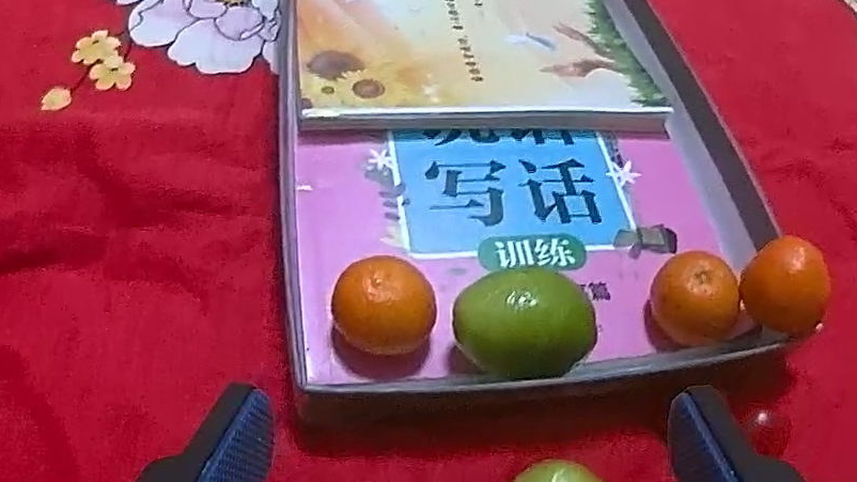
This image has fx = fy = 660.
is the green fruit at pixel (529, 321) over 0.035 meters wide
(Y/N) Y
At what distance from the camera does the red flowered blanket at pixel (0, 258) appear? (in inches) 9.4
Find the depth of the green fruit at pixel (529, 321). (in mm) 232
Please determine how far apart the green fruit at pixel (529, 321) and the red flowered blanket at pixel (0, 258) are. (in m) 0.232
